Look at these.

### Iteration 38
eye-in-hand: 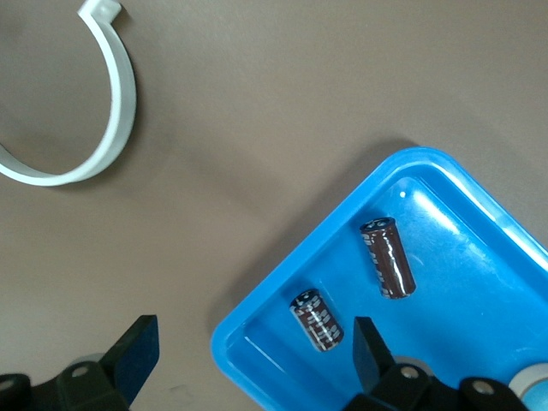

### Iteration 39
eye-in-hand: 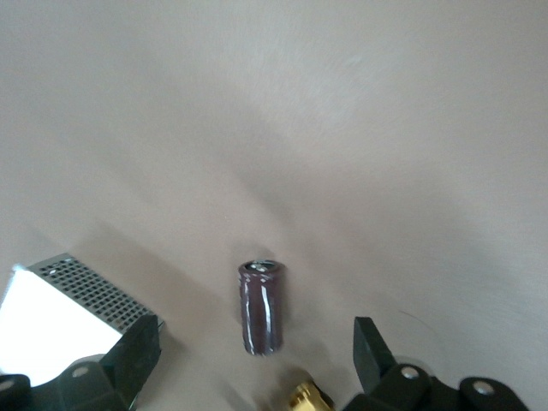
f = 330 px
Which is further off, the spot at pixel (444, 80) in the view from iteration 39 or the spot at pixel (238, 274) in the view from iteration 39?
The spot at pixel (238, 274) in the view from iteration 39
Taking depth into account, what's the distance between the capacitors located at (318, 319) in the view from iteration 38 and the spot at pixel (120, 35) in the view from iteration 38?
About 0.292 m
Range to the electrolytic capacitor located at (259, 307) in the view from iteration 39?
About 0.229 m
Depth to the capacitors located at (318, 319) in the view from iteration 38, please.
About 0.277 m
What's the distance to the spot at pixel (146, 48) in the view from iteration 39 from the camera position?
About 0.239 m
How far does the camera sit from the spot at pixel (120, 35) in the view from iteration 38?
About 0.278 m
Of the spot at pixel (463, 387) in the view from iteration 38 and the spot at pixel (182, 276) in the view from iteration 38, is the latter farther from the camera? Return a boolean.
True
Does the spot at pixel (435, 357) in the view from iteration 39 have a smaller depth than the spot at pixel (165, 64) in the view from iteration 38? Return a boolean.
True
